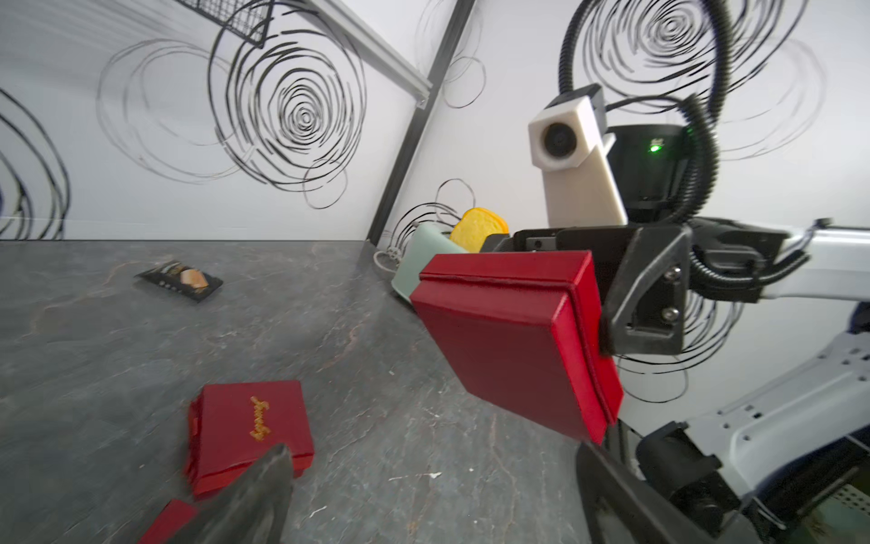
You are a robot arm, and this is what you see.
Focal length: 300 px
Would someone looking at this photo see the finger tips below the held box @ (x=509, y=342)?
Yes.
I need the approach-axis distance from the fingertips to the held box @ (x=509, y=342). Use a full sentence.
Along the tool axis, the held box sits beyond the tool tip by 40 millimetres.
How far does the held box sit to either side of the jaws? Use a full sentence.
Seen from the wrist camera, the held box is offset from the fingertips by 32 millimetres right.
